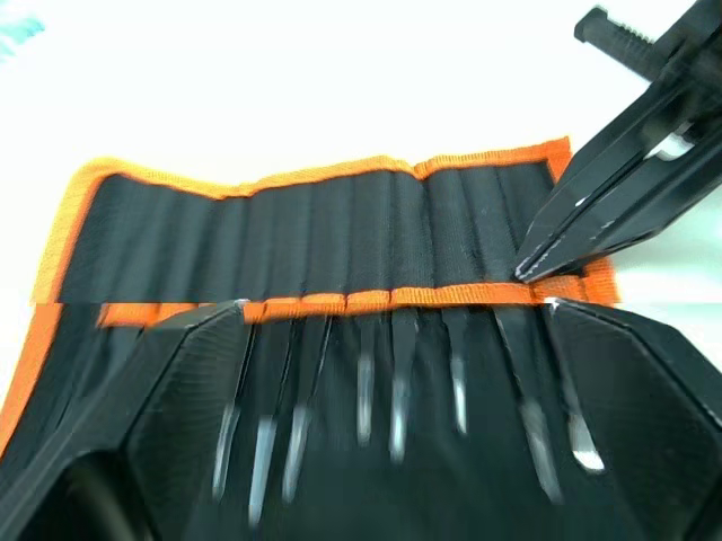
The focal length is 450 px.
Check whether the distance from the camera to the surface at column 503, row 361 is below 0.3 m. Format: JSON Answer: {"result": true}
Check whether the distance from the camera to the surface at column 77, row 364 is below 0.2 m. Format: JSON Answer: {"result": true}
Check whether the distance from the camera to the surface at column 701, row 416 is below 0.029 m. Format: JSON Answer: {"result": false}
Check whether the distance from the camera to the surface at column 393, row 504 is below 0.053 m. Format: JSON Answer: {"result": false}
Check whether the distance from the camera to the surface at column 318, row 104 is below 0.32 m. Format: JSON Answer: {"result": true}
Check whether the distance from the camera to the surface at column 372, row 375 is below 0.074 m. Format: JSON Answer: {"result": false}
